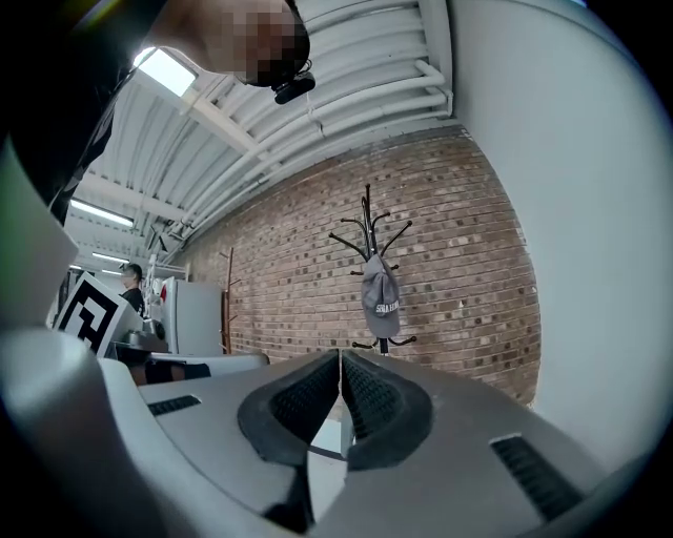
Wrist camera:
As for the surface at (471,181) and the surface at (337,146), the farther away is the surface at (337,146).
Measured in 3D, the distance from the surface at (207,338) to the surface at (272,157) is 6.2 ft.
Looking at the surface at (207,338) and the surface at (324,302), the one further back is the surface at (207,338).
